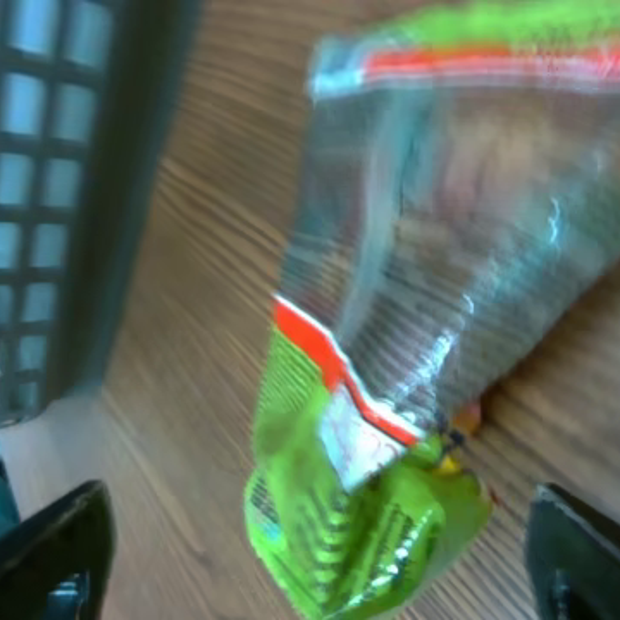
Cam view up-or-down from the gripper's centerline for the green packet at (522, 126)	Up
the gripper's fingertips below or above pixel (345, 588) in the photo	Above
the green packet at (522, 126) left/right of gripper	Right
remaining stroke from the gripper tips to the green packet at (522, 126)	3.9cm
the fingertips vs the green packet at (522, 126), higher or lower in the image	Lower
